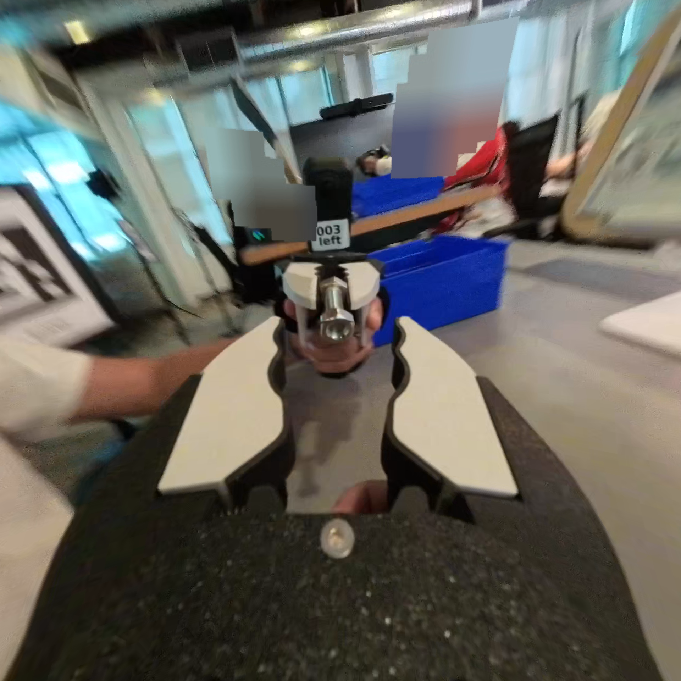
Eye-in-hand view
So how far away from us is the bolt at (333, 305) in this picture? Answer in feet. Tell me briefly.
The camera sees the bolt at (333, 305) at a depth of 0.5 feet.

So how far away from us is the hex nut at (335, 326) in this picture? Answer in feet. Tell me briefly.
The camera sees the hex nut at (335, 326) at a depth of 0.5 feet.

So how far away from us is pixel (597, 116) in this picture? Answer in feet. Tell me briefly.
The camera sees pixel (597, 116) at a depth of 8.5 feet.

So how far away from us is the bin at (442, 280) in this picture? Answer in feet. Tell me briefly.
The camera sees the bin at (442, 280) at a depth of 1.3 feet.

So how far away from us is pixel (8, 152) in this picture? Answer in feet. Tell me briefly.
The camera sees pixel (8, 152) at a depth of 10.9 feet.

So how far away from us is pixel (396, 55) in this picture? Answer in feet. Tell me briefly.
The camera sees pixel (396, 55) at a depth of 13.5 feet.

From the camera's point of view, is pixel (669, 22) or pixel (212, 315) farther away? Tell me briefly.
Comparing pixel (669, 22) and pixel (212, 315), the more distant object is pixel (212, 315).

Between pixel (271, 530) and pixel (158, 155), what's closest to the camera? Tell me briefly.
Checking pixel (271, 530) against pixel (158, 155), the one with less depth is pixel (271, 530).

